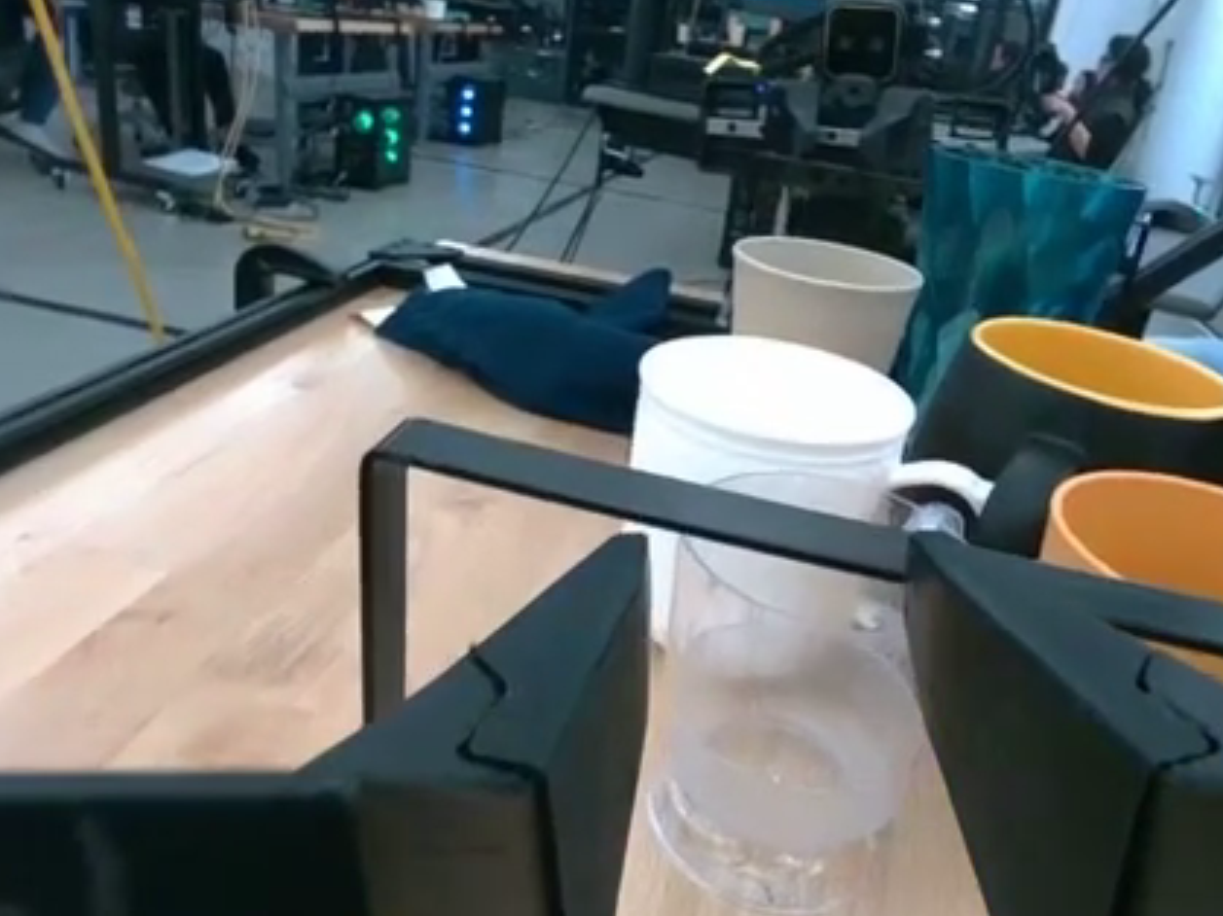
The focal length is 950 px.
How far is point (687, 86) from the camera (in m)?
1.226
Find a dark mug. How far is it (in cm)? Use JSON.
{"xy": [1061, 404], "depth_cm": 28.2}
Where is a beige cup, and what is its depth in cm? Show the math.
Position in the image: (821, 293)
Edge pixels: (733, 274), (905, 319)
Size in the image = sqrt((905 - 733)**2 + (319 - 274)**2) = 178 px
Real size ~ 7.3 cm
Depth = focal length * real size / size in the image = 950 * 7.3 / 178 = 39.0 cm
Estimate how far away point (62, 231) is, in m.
3.689
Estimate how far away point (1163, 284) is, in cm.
73.5
